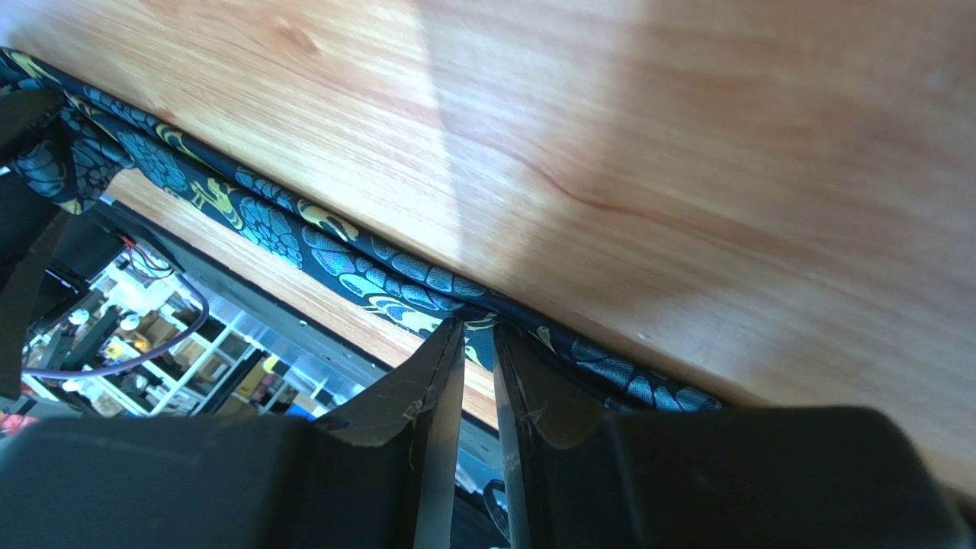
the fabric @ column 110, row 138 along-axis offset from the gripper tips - 93 mm
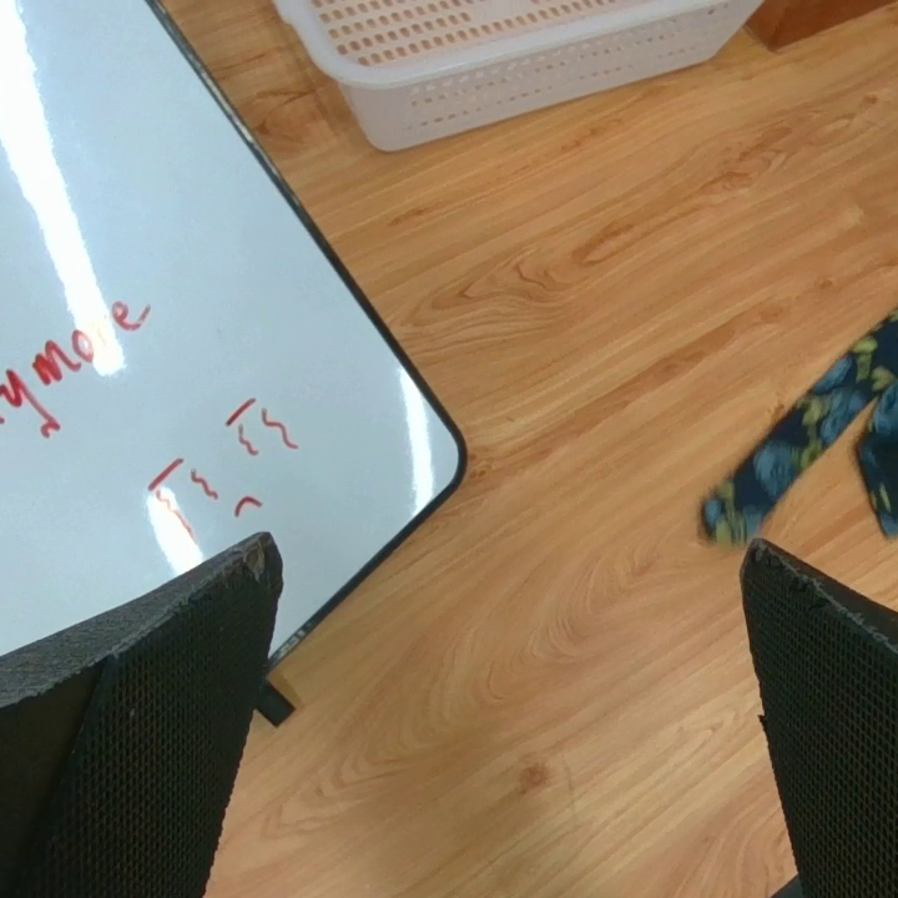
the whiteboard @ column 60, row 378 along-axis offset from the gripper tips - 160 mm
